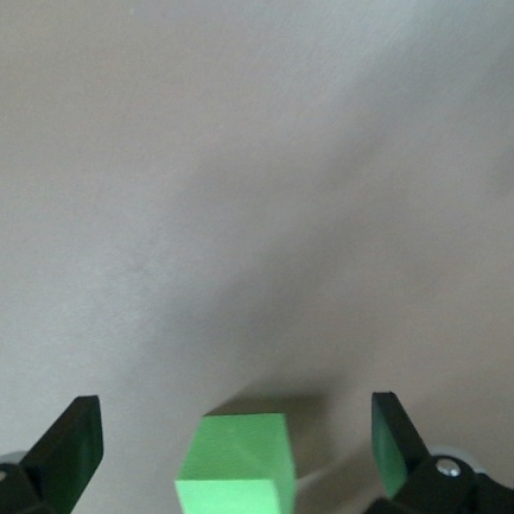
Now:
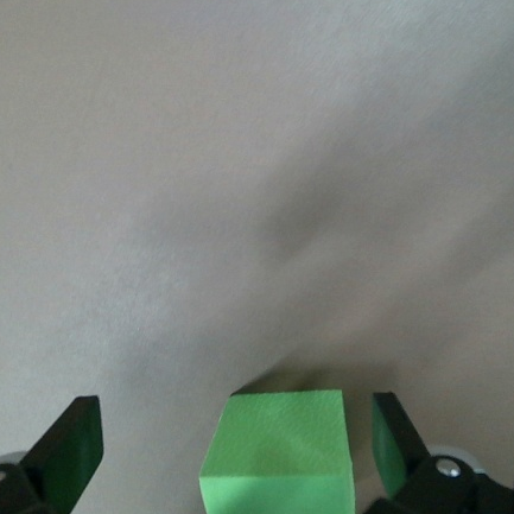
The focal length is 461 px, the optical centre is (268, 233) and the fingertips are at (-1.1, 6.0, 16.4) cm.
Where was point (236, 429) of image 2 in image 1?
[206, 443]
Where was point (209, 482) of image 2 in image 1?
[183, 485]
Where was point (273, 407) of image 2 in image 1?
[233, 426]
